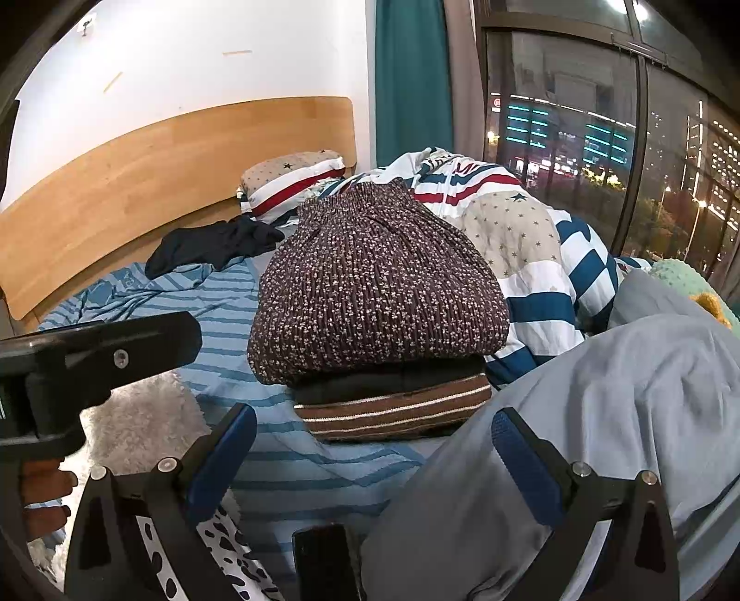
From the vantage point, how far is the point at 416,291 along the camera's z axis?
0.686 feet

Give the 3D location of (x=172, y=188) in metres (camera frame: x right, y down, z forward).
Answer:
(-0.620, -0.411, 0.671)

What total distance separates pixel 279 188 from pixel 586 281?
2.677ft

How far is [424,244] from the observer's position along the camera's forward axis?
245mm

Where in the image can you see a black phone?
(323, 559)

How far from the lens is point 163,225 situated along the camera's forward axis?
0.717m

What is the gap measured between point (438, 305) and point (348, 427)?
0.465ft

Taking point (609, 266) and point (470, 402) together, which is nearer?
point (470, 402)

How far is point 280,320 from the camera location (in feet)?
0.704

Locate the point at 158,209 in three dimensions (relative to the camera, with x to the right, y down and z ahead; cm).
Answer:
(-66.7, -34.5, 66.8)

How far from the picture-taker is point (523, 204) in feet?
1.252

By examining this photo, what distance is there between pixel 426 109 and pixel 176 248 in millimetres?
954

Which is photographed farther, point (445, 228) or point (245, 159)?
point (245, 159)

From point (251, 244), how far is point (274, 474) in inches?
24.44

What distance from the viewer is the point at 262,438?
12.01 inches

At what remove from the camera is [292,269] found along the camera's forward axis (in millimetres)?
239

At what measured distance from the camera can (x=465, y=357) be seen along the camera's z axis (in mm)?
221

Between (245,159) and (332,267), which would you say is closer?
(332,267)
